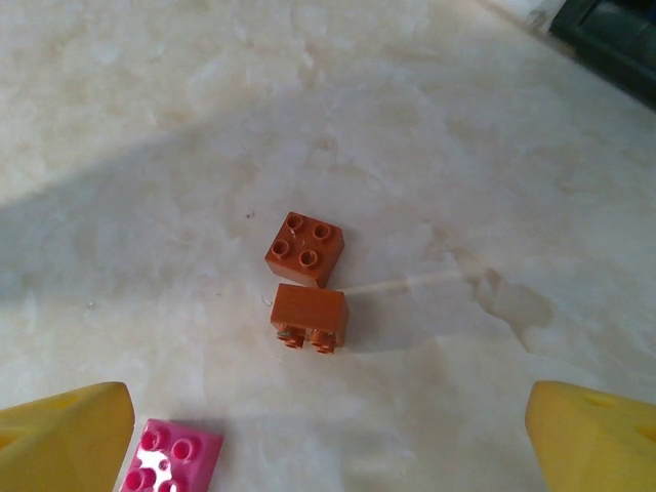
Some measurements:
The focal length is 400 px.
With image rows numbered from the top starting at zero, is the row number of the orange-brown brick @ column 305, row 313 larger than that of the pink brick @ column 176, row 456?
no
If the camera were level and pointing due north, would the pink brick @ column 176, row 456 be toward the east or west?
west
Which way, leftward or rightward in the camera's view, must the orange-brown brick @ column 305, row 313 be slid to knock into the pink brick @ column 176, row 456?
leftward
